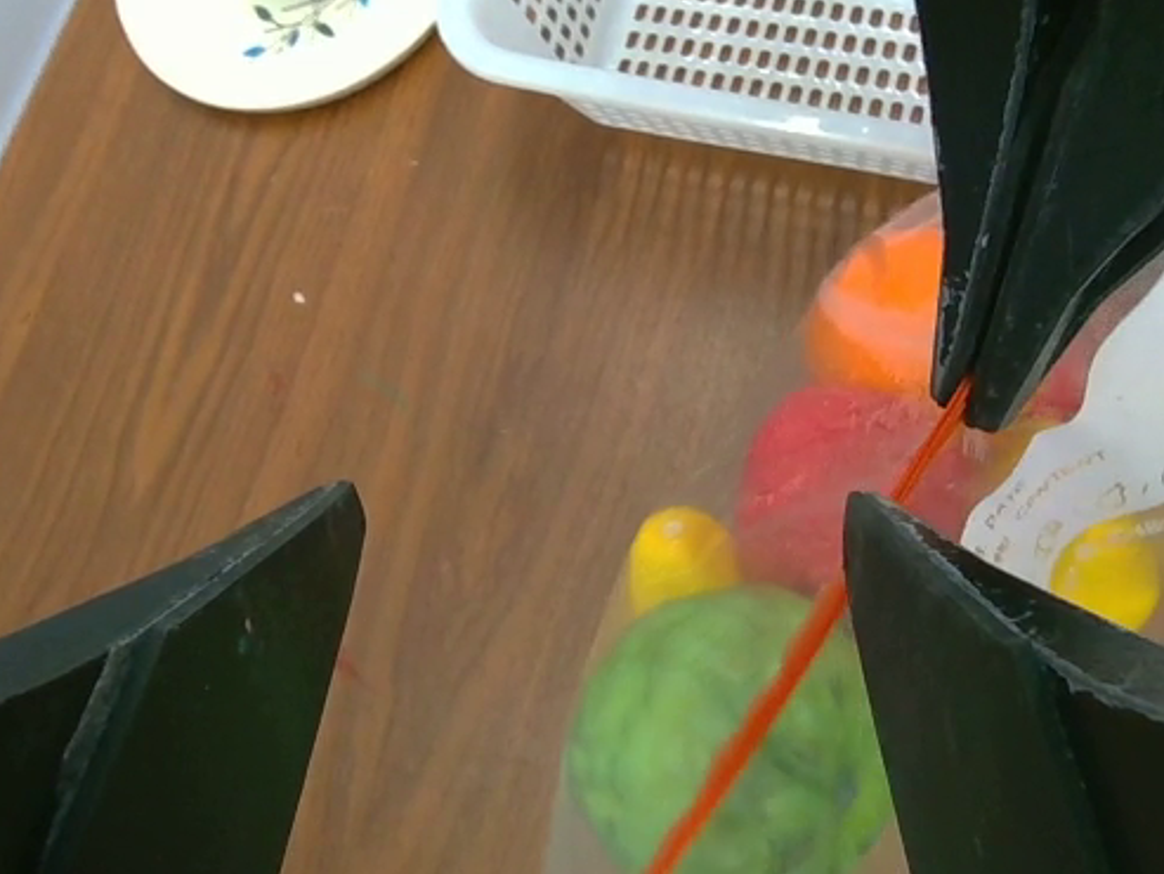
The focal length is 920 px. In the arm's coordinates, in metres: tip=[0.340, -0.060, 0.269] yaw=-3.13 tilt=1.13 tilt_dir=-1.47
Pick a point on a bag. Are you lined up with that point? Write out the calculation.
Bag: at (1077, 497)
Where the gripper would land, going straight down: (744, 585)
Gap right in the picture ≈ 0.091 m
Gap up in the picture ≈ 0.010 m
Picture right, in the arm's axes = (cos(yaw), sin(yaw)) = (cos(-3.13), sin(-3.13)) = (-1.000, -0.012)
Picture up, in the arm's axes = (-sin(yaw), cos(yaw)) = (0.012, -1.000)
Move = gap right · picture right + gap up · picture up = 0.091 · (-1.000, -0.012) + 0.010 · (0.012, -1.000) = (-0.091, -0.011) m
Target = tip + move = (0.340, -0.060) + (-0.091, -0.011) = (0.249, -0.071) m
Length of the move = √((-0.091)² + (-0.011)²) = 0.092 m
Lined up (within 0.02 m)? 0.092 ≥ 0.02, so no
